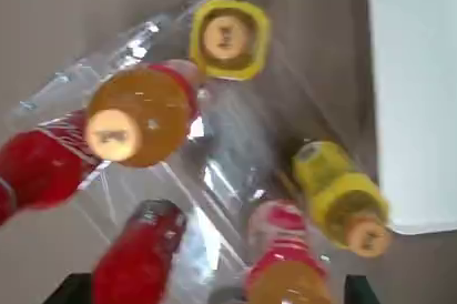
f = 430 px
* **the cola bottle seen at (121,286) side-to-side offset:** left by 7 centimeters
